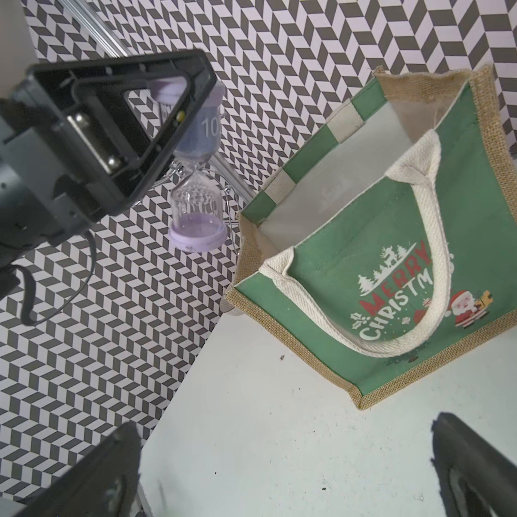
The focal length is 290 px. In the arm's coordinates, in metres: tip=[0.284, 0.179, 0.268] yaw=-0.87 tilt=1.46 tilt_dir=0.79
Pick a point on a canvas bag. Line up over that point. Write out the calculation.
Canvas bag: at (325, 278)
Spot straight below the gripper: below the picture
Gap right in the picture ≈ 0.006 m
Gap up in the picture ≈ 0.147 m
Picture right, in the arm's axes = (cos(yaw), sin(yaw)) = (cos(-0.87), sin(-0.87)) = (0.645, -0.764)
Picture up, in the arm's axes = (-sin(yaw), cos(yaw)) = (0.764, 0.645)
Move = gap right · picture right + gap up · picture up = 0.006 · (0.645, -0.764) + 0.147 · (0.764, 0.645) = (0.116, 0.090) m
Target = tip + move = (0.284, 0.179) + (0.116, 0.090) = (0.400, 0.269) m
Length of the move = √(0.116² + 0.090²) = 0.147 m
Lined up before the move (within 0.02 m)? 0.147 ≥ 0.02, so no
